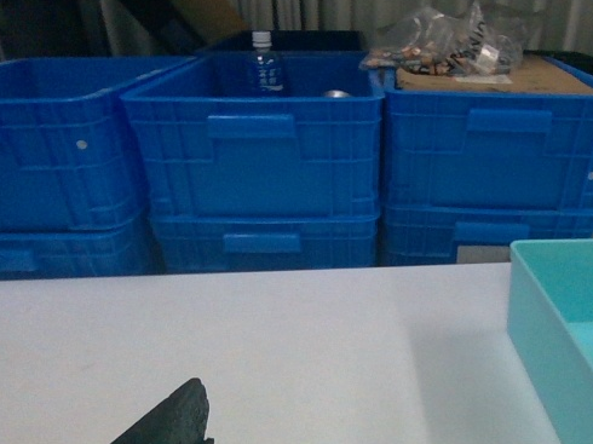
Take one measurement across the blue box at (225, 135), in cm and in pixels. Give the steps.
True size ≈ 29.7 cm
Edges: (137, 135), (379, 135)
Size in the image = 379 − 137 = 242 px
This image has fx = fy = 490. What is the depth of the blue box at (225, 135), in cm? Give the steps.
Distance from the camera = focal length × true size / size in the image = 490 × 29.7 / 242 = 60.1 cm
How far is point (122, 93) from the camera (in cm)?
58.5
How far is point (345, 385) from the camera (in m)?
0.46
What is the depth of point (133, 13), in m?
1.26
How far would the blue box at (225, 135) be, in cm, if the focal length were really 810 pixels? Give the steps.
Distance from the camera = focal length × true size / size in the image = 810 × 29.7 / 242 = 99.4 cm
